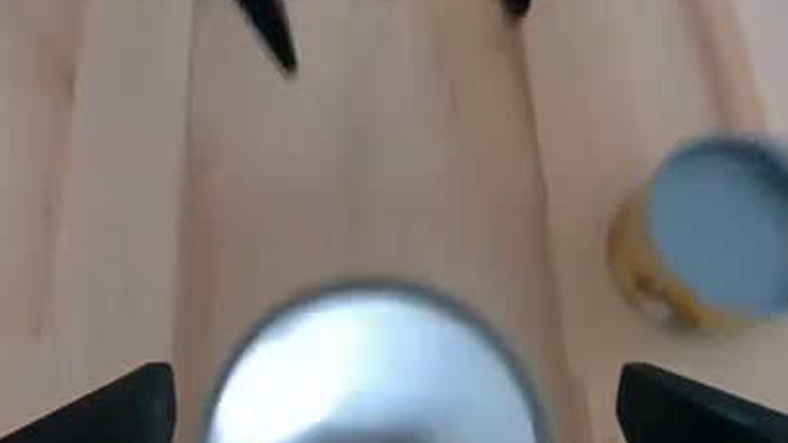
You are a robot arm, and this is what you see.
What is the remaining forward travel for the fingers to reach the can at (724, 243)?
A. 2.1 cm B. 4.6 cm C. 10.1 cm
C
